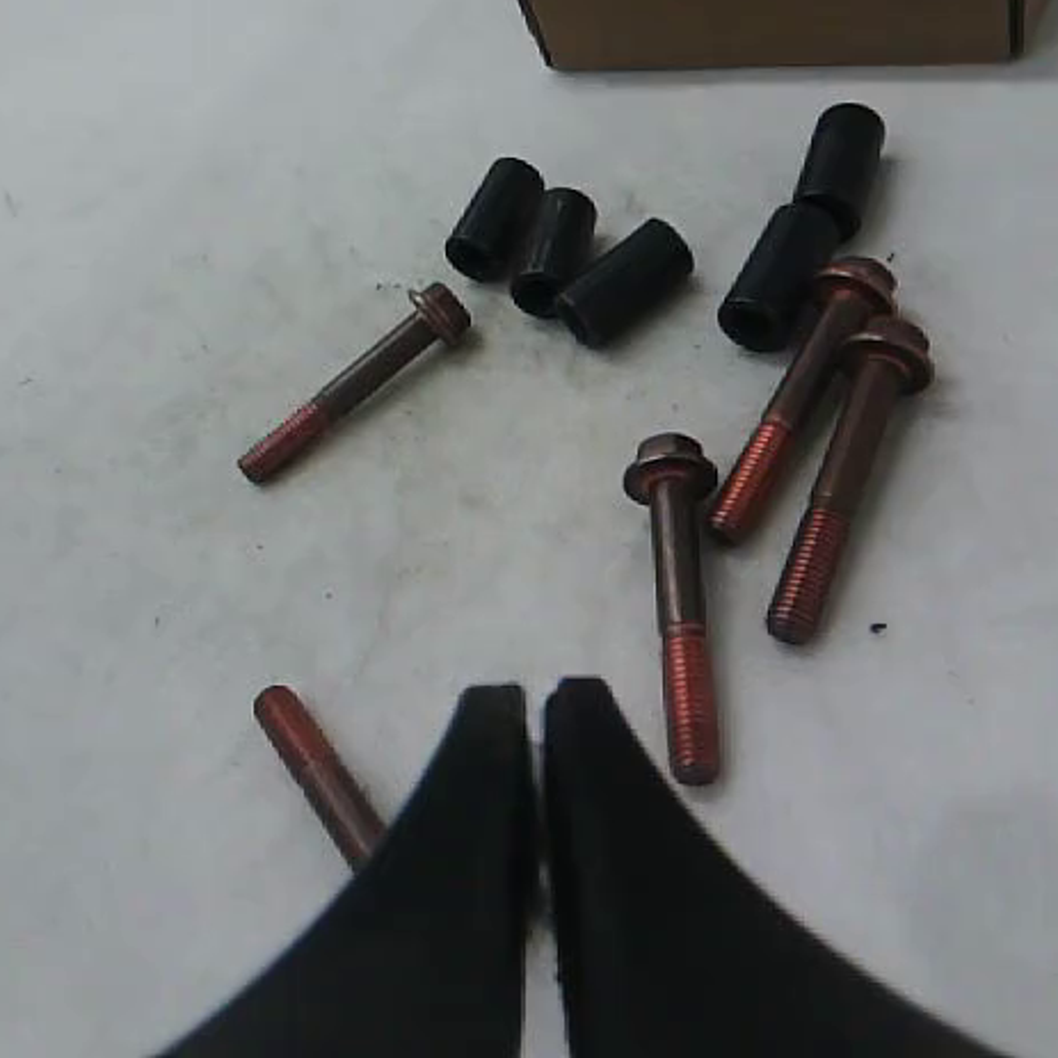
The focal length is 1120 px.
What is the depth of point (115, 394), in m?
0.34
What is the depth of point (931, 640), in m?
0.21
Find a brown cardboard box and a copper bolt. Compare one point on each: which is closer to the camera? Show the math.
Brown cardboard box: at (595, 12), depth ≈ 34.7 cm
Copper bolt: at (853, 291), depth ≈ 25.5 cm
Depths: 25.5 < 34.7
Closer to the camera: copper bolt
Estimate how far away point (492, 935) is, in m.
0.08
